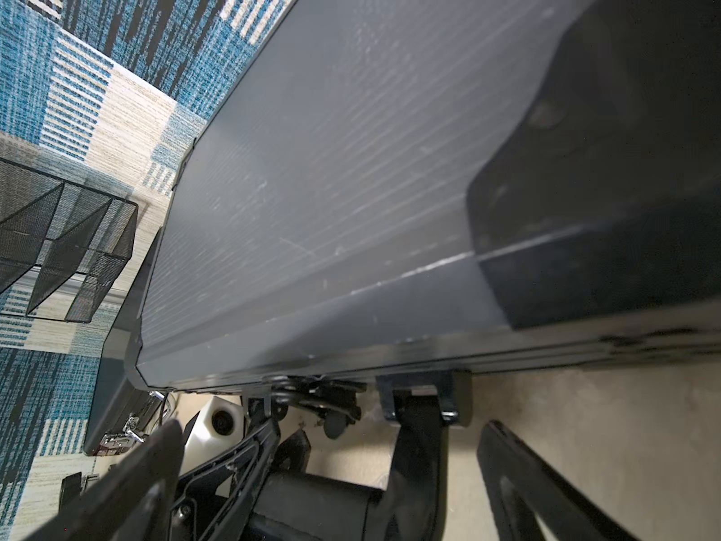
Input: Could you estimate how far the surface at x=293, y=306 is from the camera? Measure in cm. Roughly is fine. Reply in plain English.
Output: The camera is separated from the surface at x=293, y=306 by 10 centimeters.
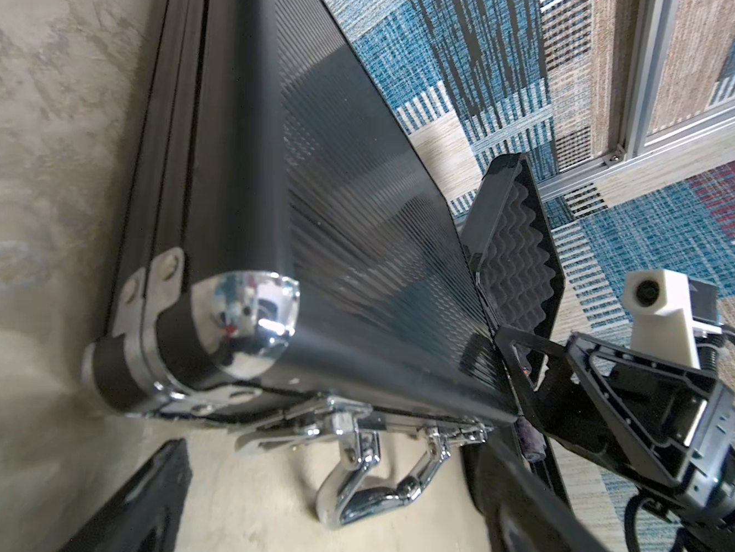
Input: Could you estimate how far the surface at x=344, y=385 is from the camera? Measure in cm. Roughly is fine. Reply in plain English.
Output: The camera is separated from the surface at x=344, y=385 by 10 centimeters.
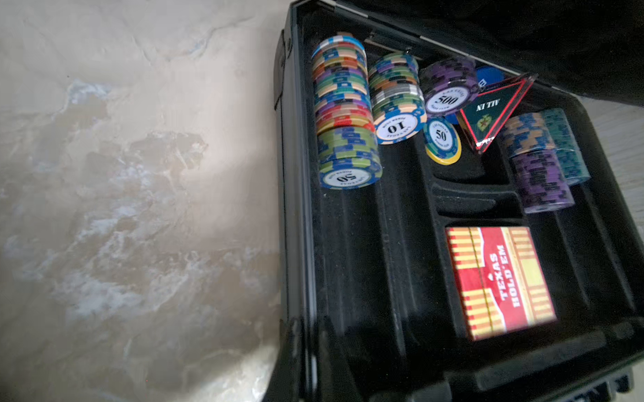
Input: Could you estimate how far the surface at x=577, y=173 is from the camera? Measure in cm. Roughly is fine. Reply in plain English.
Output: The camera is separated from the surface at x=577, y=173 by 20 centimeters.
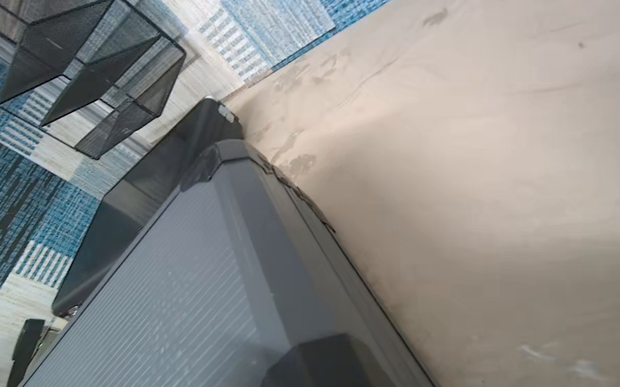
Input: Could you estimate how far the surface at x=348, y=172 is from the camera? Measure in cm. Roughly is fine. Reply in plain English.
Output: The camera is separated from the surface at x=348, y=172 by 29 centimeters.
